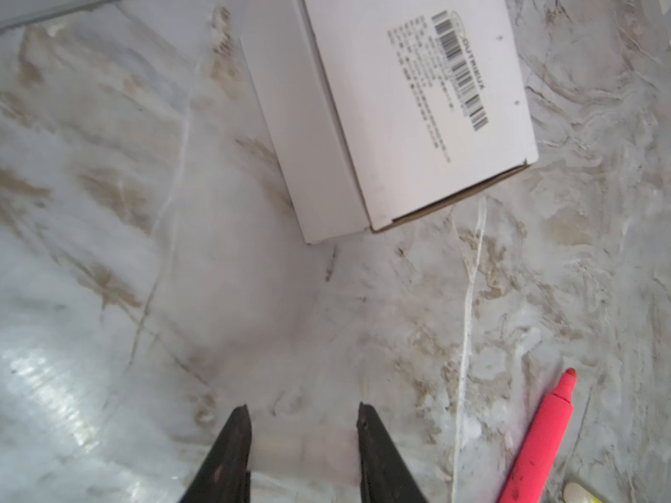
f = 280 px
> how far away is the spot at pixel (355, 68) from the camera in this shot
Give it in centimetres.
8.9 cm
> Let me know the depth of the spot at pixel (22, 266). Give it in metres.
0.084 m
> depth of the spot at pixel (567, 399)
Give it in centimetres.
20.5 cm
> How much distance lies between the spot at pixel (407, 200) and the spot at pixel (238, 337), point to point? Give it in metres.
0.084 m
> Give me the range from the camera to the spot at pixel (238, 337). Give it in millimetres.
115 mm
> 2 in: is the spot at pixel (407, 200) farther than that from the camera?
yes
